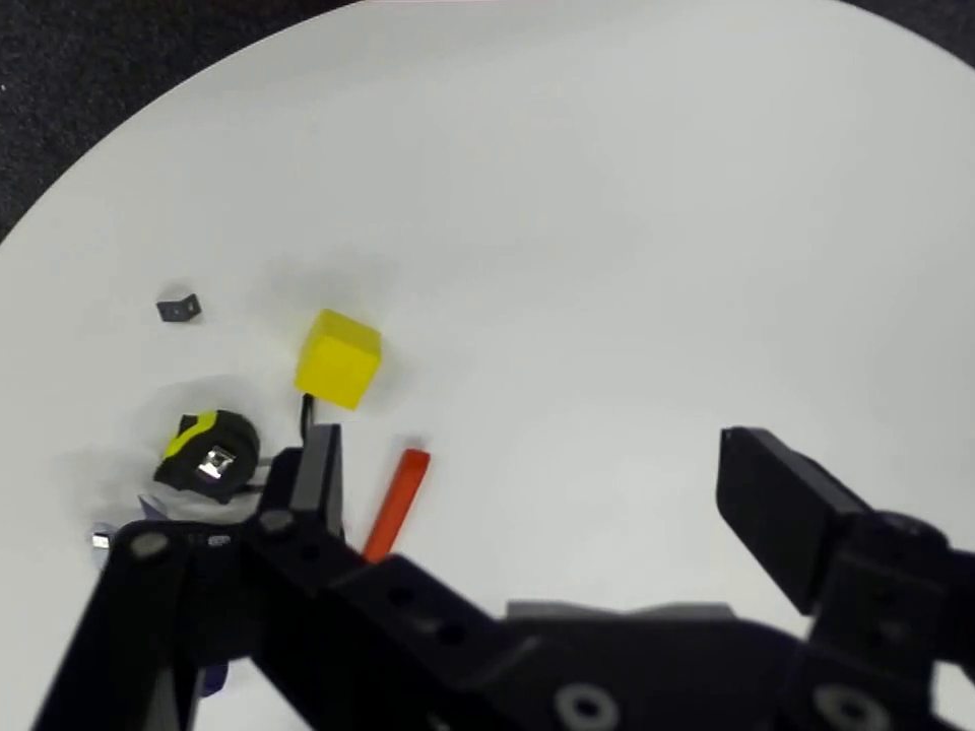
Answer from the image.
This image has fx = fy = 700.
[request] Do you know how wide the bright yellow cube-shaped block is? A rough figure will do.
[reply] 2 in
